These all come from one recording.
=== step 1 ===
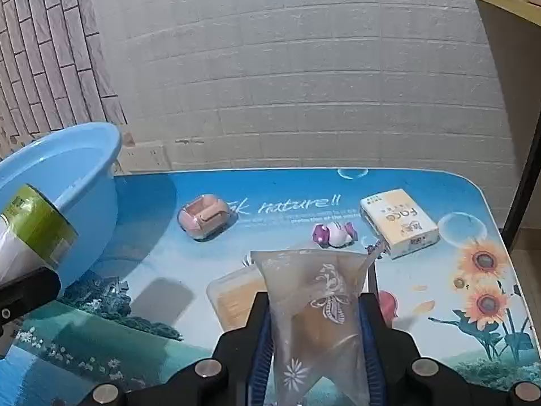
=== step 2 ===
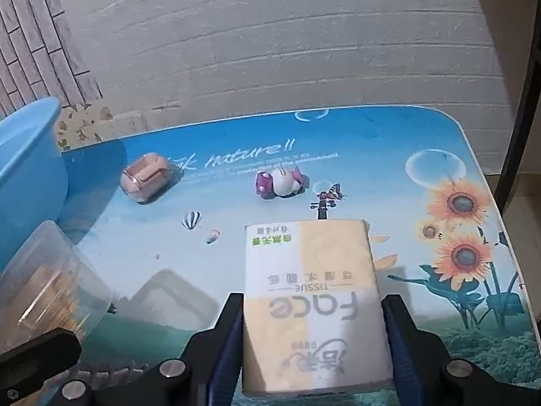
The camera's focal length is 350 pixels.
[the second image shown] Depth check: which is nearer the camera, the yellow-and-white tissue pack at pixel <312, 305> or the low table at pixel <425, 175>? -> yellow-and-white tissue pack
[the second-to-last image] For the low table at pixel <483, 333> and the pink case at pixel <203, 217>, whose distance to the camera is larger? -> pink case
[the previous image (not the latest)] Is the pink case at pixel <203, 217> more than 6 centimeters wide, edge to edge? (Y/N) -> N
